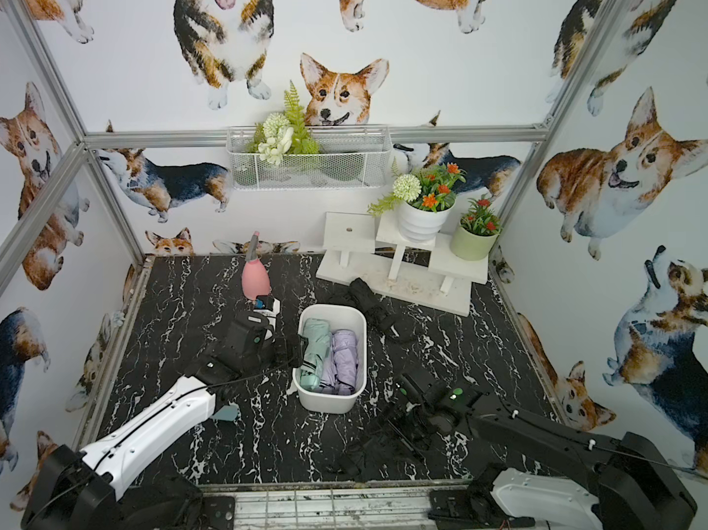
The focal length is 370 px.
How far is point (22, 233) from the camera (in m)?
0.706
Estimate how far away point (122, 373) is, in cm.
97.0
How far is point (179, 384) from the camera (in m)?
0.551
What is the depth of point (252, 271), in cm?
105.8
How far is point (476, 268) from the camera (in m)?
0.983
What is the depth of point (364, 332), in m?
0.886
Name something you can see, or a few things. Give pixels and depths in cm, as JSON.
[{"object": "green pot red flowers", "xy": [474, 236], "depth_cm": 93.7}]
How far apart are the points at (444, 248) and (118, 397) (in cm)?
95.9
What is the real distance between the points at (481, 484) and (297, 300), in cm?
65.1
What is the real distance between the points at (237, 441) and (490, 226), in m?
0.811
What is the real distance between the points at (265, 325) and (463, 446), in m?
0.571
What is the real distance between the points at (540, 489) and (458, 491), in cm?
23.7
